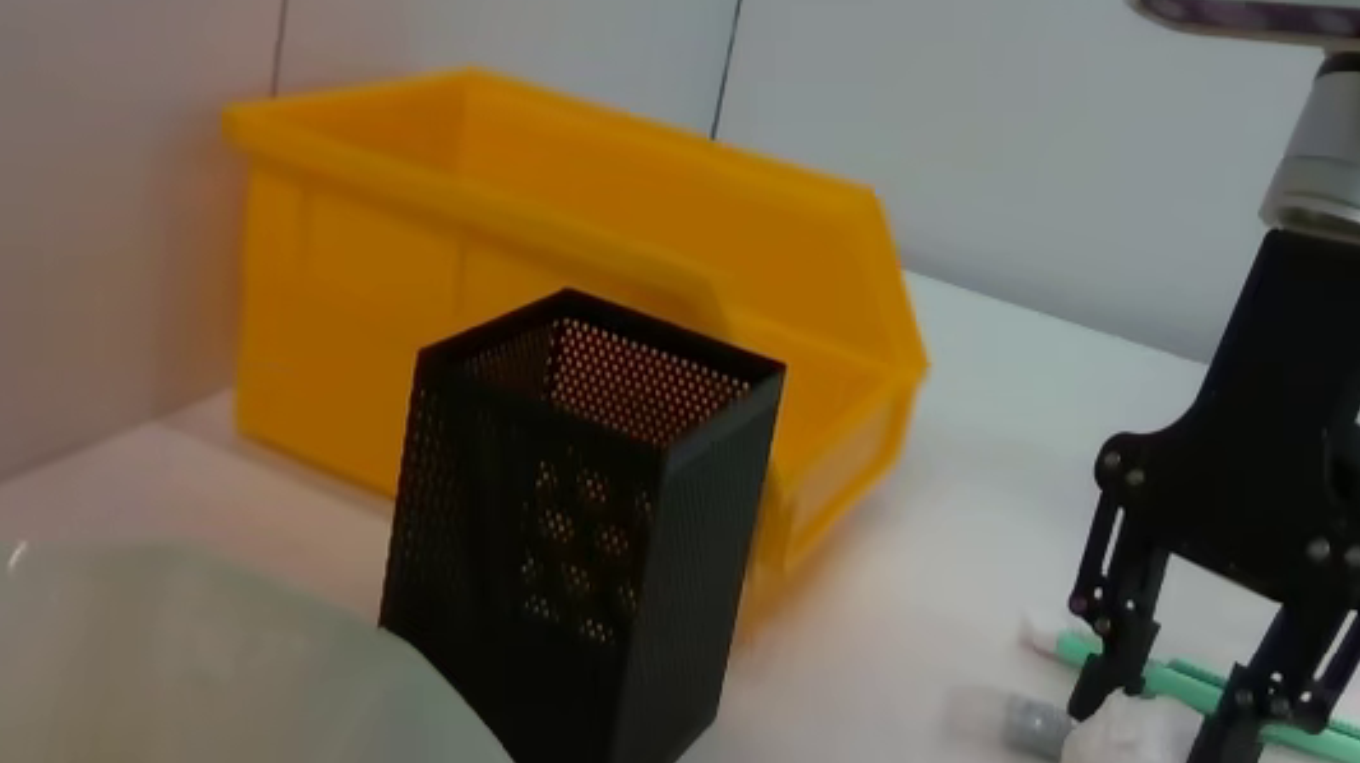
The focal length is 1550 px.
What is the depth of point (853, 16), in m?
0.905
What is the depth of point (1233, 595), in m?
0.581
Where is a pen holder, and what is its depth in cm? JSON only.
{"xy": [580, 532], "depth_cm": 36.8}
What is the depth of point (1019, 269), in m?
0.899
